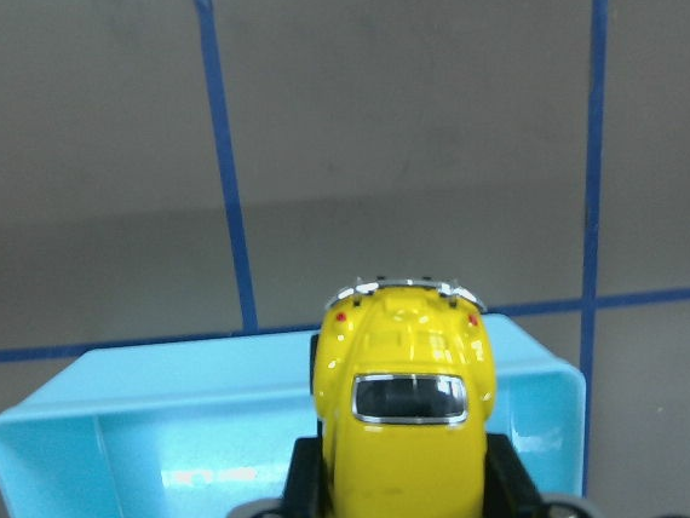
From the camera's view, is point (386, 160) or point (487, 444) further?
point (386, 160)

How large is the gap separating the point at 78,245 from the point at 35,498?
156 millimetres

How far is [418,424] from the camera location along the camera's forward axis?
125 millimetres

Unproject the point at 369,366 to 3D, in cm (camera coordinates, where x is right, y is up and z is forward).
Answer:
(0.6, -2.5, 13.0)

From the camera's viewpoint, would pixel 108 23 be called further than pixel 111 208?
No

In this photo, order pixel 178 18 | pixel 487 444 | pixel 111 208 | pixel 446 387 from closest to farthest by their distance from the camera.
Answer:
pixel 446 387
pixel 487 444
pixel 178 18
pixel 111 208

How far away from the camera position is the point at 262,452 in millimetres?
418

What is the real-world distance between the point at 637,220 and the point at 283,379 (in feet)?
0.849

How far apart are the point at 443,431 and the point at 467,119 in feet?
0.884

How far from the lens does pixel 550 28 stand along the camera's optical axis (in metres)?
0.341

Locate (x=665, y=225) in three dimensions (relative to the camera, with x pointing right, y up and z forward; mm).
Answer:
(220, 23, 377)

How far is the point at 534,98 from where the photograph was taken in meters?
0.352

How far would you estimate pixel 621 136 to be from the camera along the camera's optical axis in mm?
360

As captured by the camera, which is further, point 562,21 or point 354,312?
point 562,21

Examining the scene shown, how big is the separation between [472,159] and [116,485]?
35.2 cm

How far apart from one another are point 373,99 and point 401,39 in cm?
3.9

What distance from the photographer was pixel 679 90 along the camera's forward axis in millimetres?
352

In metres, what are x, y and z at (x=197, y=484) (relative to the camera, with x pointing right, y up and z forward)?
(-0.111, -0.171, 0.425)

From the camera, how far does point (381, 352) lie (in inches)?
5.17

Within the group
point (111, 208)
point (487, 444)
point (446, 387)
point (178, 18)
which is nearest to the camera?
point (446, 387)

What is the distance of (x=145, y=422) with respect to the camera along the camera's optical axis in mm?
410

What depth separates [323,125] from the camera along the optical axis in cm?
35.6
